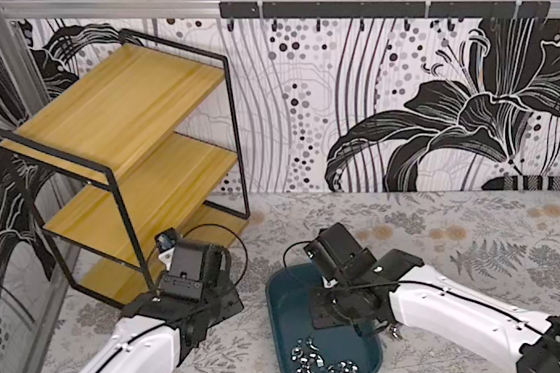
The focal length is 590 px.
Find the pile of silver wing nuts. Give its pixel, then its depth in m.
(307, 362), 0.979 m
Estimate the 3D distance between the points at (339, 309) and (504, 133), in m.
0.575
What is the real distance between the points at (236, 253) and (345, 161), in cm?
29.5
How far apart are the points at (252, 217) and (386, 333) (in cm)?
37.9
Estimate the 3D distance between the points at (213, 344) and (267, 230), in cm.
26.5
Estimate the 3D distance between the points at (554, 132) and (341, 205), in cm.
45.0
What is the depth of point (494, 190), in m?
1.253
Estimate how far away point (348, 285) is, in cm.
76.3
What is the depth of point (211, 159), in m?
1.059
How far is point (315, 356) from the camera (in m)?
0.983
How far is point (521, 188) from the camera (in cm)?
125.2
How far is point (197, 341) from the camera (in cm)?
65.9
